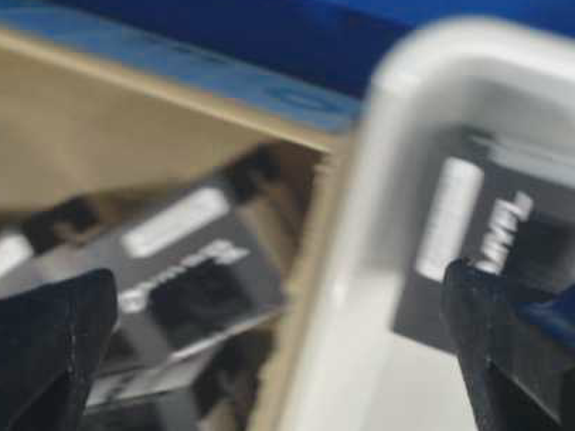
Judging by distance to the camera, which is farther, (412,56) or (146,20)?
(146,20)

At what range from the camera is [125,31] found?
0.314m

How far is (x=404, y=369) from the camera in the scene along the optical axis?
1.091 feet

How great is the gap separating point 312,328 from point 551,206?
0.085m

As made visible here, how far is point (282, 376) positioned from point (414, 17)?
12.4 centimetres

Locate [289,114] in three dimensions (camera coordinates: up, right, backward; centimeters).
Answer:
(2.8, 0.1, -25.9)

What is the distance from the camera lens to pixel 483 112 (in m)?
0.304

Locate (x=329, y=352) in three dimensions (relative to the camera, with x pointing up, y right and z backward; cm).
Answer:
(-4.5, 1.4, -30.4)

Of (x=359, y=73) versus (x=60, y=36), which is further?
(x=359, y=73)

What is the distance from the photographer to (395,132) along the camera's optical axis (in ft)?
0.914

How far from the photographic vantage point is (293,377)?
11.78 inches

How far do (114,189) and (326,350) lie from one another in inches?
4.14

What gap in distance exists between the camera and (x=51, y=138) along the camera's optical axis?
0.347m

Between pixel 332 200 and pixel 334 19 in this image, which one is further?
pixel 334 19

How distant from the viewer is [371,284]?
12.38 inches

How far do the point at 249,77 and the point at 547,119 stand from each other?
0.315 ft

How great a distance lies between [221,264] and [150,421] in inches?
2.48

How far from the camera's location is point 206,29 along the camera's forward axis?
324mm

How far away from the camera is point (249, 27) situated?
0.320 meters

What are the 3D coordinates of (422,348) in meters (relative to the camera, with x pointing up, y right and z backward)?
(-0.047, 0.048, -0.329)

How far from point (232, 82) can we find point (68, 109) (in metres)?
0.090
